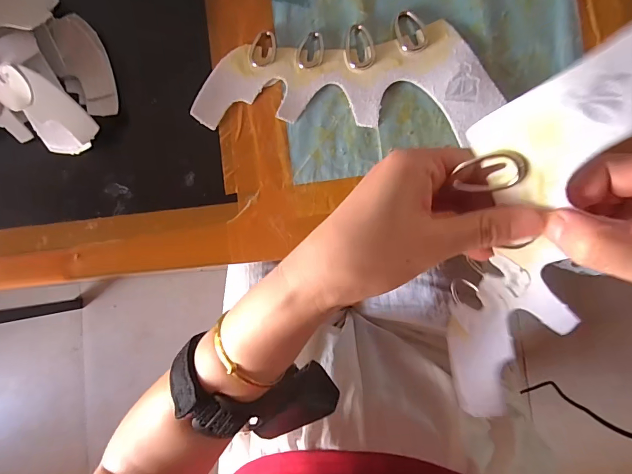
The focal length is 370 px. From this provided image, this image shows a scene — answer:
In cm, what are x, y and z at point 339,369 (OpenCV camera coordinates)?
(2.4, 13.1, 36.9)

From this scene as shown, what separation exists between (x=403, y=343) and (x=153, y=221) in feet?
0.936

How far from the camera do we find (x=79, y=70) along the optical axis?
28.2 cm

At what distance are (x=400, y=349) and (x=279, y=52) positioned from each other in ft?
1.022

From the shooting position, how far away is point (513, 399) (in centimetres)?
40.9

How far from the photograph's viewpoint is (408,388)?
0.366m

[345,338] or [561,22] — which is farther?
[345,338]

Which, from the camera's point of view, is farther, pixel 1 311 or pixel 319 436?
pixel 1 311

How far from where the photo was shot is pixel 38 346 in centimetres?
117.4

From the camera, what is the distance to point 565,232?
0.174 meters

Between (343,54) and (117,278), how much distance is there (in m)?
1.020

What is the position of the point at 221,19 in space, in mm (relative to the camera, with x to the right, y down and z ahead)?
(-71, -163, 280)

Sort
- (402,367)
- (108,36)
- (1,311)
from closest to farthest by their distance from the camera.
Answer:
(108,36) < (402,367) < (1,311)

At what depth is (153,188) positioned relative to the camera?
0.282 m

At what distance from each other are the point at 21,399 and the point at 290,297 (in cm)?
134.3

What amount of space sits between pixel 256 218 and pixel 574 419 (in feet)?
3.531

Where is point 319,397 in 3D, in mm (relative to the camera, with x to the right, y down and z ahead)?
(2, 112, 260)

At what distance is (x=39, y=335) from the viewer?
118.6 centimetres

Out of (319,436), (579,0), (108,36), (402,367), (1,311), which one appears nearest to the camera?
(579,0)

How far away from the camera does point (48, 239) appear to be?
0.286 metres

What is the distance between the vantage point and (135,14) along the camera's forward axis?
0.299 metres

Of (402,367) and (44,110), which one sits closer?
(44,110)

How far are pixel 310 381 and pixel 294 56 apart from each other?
0.233m
